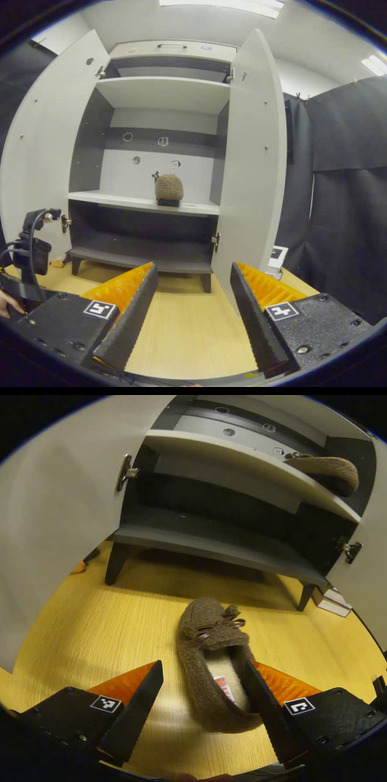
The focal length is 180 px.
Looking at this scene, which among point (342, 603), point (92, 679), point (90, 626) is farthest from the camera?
point (342, 603)

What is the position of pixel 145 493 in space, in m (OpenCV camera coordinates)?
(-0.152, -0.321, 0.429)

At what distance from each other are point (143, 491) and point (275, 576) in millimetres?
512

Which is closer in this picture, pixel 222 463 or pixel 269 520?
pixel 222 463

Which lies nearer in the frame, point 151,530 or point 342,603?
point 151,530

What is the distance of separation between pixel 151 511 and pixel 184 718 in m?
0.478

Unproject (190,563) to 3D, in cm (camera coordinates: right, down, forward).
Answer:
(-0.7, -7.7, 44.9)

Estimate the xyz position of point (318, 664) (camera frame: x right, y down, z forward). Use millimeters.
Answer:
(248, 176, 246)

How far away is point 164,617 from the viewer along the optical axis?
285mm

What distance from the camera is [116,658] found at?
20.3 centimetres

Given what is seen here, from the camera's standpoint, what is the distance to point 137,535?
0.797 ft

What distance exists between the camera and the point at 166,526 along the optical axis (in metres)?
0.313

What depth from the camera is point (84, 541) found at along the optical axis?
0.499ft

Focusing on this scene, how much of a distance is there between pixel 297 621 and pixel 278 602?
0.251 feet

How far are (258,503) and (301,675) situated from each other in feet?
1.765

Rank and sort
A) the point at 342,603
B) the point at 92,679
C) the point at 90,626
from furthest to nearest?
the point at 342,603
the point at 90,626
the point at 92,679

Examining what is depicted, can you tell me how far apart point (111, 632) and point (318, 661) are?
0.394m

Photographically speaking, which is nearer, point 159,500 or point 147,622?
point 147,622

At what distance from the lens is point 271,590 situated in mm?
433

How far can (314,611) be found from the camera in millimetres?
401

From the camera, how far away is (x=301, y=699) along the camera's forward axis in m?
0.061

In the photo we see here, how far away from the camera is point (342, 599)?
39.2 cm

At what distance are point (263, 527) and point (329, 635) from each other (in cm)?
43.7
